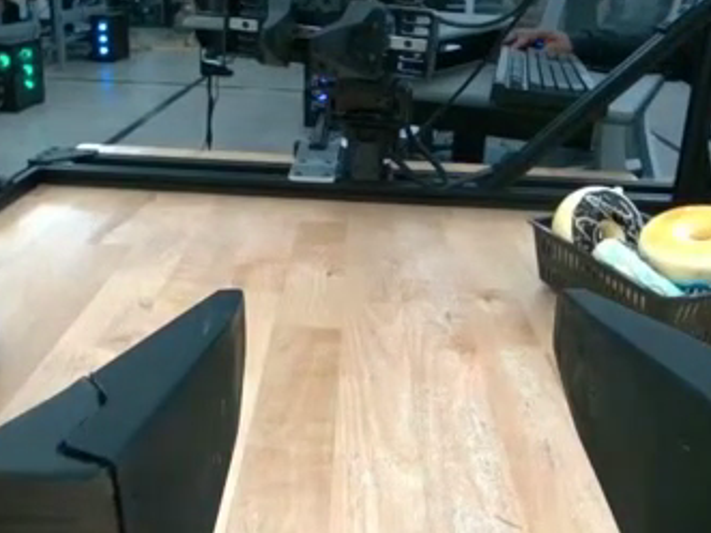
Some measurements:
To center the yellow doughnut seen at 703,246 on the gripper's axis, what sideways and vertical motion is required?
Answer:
24.5cm to the right, 14.4cm down.
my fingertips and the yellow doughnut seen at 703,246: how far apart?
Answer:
44.6cm.
